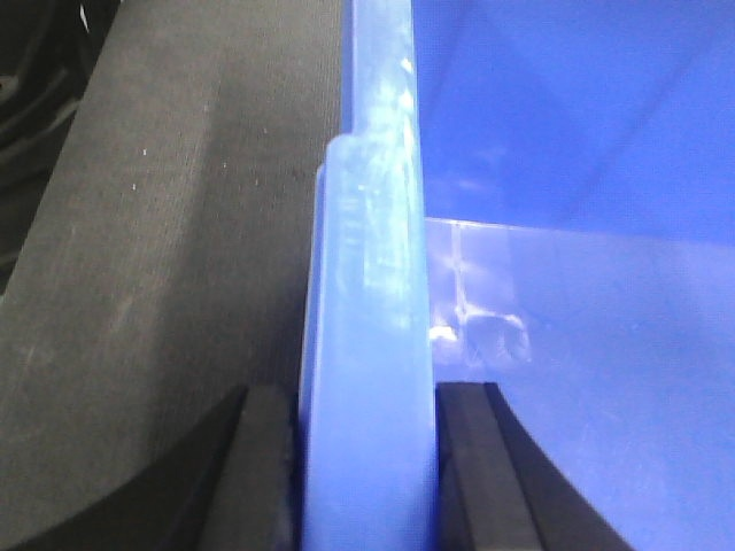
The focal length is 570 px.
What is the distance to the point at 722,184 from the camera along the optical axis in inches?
11.69

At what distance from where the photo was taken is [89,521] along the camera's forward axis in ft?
0.222

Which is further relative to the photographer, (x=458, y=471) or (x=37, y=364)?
(x=37, y=364)

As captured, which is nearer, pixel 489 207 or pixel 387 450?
pixel 387 450

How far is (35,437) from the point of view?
10.59 inches

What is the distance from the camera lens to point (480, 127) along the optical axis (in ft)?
0.883

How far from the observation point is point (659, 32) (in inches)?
8.80

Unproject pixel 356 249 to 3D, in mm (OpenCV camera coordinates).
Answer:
(1, 0, 103)

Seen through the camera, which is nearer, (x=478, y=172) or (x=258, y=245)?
(x=478, y=172)

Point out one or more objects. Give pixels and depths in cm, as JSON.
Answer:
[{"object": "belt", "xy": [160, 264], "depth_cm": 32.6}]

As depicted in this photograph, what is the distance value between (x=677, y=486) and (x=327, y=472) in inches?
10.27

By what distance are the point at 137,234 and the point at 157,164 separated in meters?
0.054

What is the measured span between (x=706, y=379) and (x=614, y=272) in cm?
7.3

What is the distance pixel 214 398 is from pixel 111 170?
0.536 feet

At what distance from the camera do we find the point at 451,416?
0.092 m

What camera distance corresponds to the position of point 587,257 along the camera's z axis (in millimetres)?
335

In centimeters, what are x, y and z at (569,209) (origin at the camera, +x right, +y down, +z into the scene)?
(12.3, -2.4, 32.3)

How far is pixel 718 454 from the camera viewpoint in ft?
0.940
